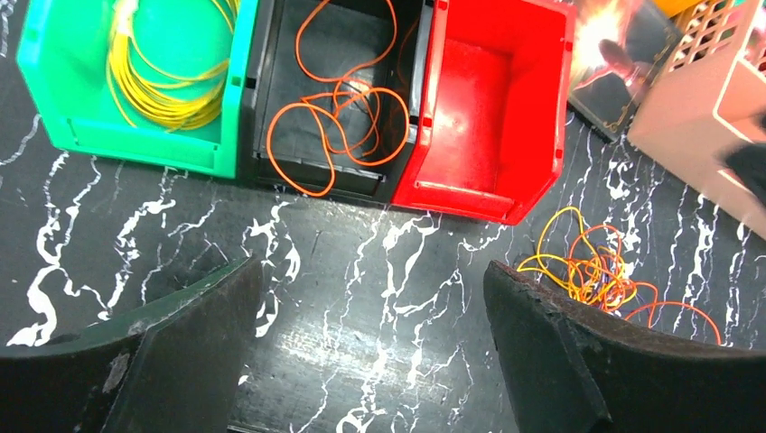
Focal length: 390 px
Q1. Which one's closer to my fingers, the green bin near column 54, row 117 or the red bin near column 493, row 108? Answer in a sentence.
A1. Given the green bin near column 54, row 117 and the red bin near column 493, row 108, the closer one to the gripper is the green bin.

